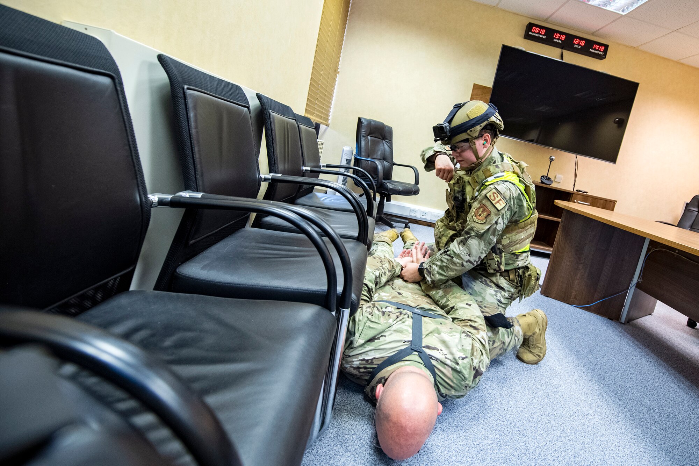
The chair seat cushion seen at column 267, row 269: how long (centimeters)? 45.9 cm
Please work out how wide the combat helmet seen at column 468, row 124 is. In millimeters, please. 249 mm
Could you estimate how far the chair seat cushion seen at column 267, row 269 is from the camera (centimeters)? 101.9 cm
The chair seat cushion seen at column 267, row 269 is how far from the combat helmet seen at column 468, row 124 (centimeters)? 94.7 cm
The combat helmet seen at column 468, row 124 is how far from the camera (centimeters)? 153.1 cm
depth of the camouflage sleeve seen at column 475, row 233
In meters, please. 1.518 m
